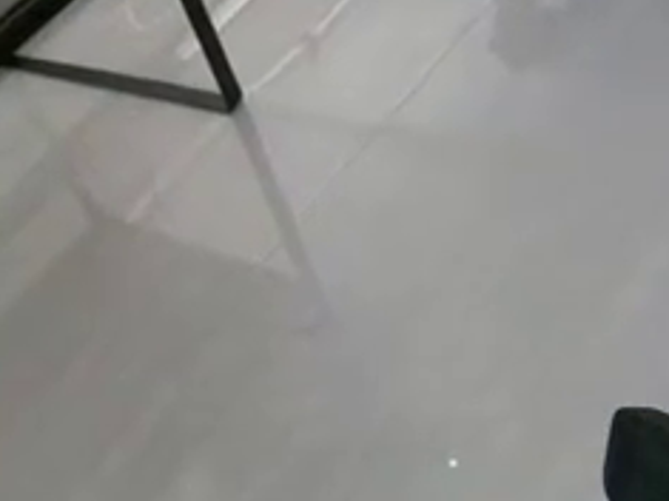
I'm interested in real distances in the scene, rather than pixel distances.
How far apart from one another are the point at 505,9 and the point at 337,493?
261 millimetres

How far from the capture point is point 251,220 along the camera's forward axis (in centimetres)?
39.7

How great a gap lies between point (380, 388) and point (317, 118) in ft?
0.529

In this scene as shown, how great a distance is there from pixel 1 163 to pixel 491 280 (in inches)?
11.23

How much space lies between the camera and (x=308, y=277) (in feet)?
1.195

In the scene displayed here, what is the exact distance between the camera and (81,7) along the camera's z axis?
0.590 metres

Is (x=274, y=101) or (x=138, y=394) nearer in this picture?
(x=138, y=394)

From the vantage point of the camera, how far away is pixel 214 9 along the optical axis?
1.760 feet

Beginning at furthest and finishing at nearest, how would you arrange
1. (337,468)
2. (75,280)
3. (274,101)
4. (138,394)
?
(274,101) → (75,280) → (138,394) → (337,468)

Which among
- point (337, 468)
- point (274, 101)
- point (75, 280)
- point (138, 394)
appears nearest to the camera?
point (337, 468)

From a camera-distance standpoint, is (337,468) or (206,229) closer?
(337,468)

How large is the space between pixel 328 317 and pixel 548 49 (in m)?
0.166

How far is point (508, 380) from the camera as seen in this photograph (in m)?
0.309

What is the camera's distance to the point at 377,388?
0.319m

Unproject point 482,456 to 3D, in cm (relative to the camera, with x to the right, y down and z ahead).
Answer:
(4.4, 6.4, 29.1)

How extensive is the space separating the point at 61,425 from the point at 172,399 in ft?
0.153

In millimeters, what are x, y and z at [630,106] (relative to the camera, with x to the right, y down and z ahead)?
(114, -56, 385)

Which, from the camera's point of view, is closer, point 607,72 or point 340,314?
point 340,314

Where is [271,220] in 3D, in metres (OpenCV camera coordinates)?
(-0.028, -0.012, 0.394)

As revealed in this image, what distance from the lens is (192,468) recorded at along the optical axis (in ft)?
1.033

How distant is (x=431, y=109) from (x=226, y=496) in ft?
0.653

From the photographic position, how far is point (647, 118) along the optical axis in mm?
378

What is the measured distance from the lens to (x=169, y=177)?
0.434 m
